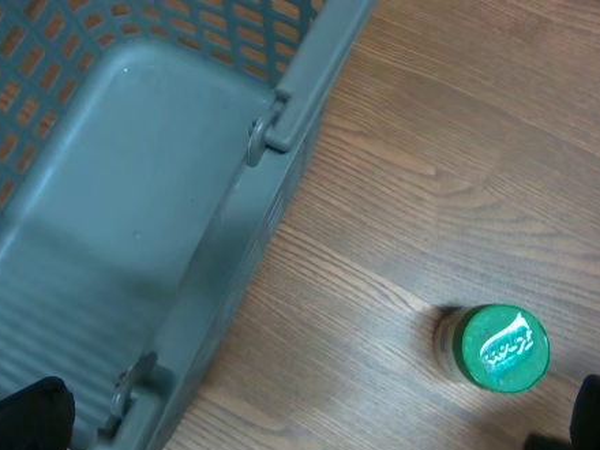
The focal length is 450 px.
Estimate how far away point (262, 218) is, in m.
0.157
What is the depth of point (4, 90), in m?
0.365
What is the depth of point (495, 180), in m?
0.436
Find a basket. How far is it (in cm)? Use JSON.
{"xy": [96, 124], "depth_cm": 44.4}
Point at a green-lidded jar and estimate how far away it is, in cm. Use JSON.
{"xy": [490, 336], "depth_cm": 32.6}
